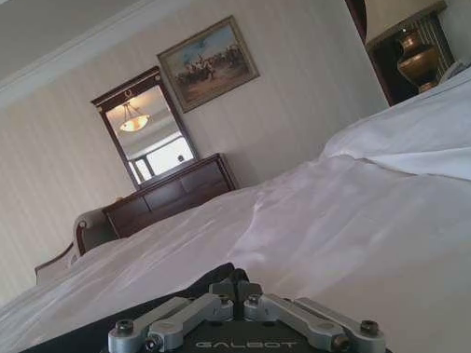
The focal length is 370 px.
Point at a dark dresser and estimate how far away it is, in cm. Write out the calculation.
Position in the image: (206, 179)
Edge pixels: (110, 223), (227, 169)
Size in the image = √((227 − 110)² + (223 − 169)²) = 129 px
Real size ≈ 114.1 cm
Depth = focal length × real size / size in the image = 370 × 114.1 / 129 = 327.3 cm
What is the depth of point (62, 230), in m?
3.797
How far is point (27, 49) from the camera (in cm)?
322.5
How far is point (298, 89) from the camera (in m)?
3.351
